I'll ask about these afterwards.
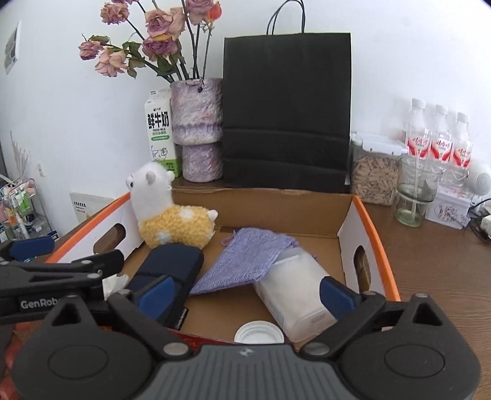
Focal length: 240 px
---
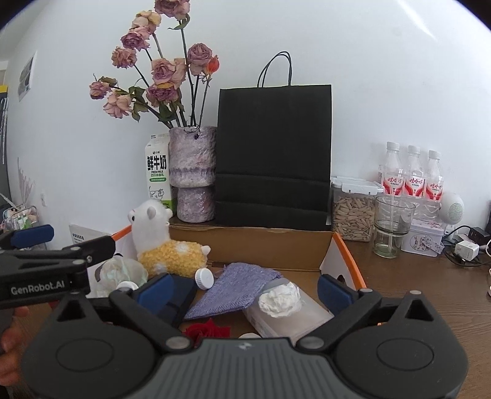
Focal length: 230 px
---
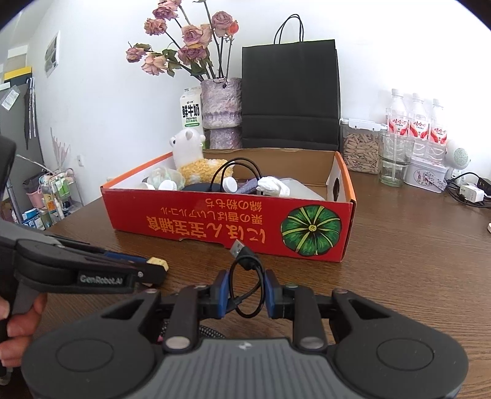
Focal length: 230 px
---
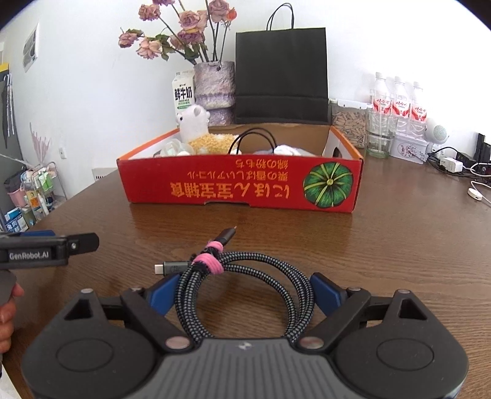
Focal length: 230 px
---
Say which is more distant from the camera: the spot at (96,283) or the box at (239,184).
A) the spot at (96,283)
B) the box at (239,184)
B
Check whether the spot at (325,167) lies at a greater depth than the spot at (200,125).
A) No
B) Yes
A
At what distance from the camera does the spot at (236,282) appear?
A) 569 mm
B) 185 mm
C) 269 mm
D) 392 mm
B
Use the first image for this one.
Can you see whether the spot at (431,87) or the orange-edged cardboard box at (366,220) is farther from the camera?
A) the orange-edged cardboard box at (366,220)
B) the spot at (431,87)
B
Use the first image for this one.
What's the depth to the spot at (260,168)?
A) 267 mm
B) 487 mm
B
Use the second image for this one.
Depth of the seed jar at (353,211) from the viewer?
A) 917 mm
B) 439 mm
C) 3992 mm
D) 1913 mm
B
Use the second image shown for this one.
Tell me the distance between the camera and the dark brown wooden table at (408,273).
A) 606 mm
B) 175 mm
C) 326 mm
C
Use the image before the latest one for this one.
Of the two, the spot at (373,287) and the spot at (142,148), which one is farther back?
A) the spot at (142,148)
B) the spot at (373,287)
A
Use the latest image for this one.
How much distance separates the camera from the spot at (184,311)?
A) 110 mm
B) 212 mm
A
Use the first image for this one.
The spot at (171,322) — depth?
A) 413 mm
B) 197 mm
B
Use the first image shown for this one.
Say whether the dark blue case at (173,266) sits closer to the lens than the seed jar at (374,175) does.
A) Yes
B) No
A
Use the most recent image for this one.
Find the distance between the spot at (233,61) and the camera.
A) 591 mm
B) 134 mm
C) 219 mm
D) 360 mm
A
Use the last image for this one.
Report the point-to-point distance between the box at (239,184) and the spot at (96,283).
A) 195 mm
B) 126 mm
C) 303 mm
A
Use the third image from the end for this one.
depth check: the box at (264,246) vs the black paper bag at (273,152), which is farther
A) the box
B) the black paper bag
B
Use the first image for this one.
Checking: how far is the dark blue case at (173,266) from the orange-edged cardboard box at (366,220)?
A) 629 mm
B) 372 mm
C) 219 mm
C
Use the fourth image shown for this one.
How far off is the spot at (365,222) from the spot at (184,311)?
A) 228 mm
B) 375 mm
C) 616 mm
A
